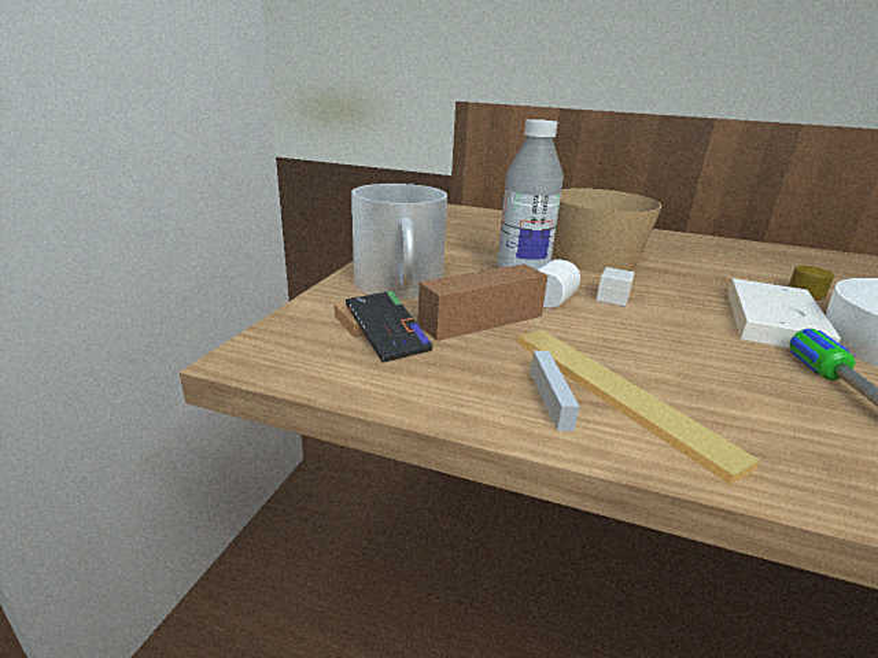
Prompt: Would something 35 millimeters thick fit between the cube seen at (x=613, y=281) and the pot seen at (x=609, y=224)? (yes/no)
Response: yes

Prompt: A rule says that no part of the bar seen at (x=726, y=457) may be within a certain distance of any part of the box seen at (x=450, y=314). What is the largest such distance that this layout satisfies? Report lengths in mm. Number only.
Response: 30

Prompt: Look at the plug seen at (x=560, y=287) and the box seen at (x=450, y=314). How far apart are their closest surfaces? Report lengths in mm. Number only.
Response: 6

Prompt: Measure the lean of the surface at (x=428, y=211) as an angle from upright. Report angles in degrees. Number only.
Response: 0

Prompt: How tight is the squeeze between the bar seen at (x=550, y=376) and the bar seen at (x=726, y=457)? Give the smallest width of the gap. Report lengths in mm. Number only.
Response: 11

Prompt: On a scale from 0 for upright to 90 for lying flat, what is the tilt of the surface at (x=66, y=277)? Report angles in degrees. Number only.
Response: 0

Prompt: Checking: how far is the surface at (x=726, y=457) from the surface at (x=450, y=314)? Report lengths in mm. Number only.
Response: 214

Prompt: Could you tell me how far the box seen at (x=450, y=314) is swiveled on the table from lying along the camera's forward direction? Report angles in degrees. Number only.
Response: 58

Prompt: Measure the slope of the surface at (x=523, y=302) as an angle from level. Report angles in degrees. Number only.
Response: 90

